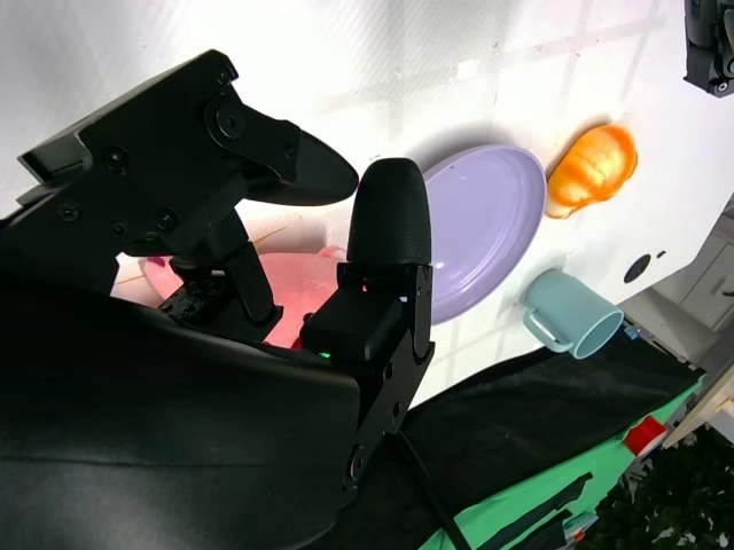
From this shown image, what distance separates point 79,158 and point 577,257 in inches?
24.08

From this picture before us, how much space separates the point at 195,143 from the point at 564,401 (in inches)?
38.71

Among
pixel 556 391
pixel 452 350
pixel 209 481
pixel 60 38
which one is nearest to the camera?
pixel 209 481

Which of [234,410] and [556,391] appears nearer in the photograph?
[234,410]

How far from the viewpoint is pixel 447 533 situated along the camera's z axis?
78.3 centimetres

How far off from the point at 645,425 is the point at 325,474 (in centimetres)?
111.3

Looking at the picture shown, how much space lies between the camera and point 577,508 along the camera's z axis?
47.26 inches

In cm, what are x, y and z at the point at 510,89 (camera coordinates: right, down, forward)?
(11.3, -15.1, 36.0)

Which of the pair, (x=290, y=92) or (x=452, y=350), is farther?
(x=452, y=350)

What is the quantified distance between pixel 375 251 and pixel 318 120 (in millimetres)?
196

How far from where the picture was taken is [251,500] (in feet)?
0.22

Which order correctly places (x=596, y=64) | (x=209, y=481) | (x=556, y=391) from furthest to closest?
(x=556, y=391) > (x=596, y=64) > (x=209, y=481)

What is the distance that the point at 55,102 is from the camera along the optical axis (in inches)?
8.43

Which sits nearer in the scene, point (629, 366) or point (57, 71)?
point (57, 71)

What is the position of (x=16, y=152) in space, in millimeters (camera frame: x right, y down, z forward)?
(-172, -61, 217)

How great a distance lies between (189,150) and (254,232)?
0.793ft

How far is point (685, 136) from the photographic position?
548mm

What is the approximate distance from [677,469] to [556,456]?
3.21 metres

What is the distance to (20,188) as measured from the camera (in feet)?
0.74

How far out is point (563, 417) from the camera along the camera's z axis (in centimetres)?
90.0

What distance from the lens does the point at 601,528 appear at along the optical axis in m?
3.25

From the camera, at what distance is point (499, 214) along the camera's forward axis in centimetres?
44.4

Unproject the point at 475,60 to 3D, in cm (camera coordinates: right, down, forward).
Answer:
(7.6, -15.8, 32.5)
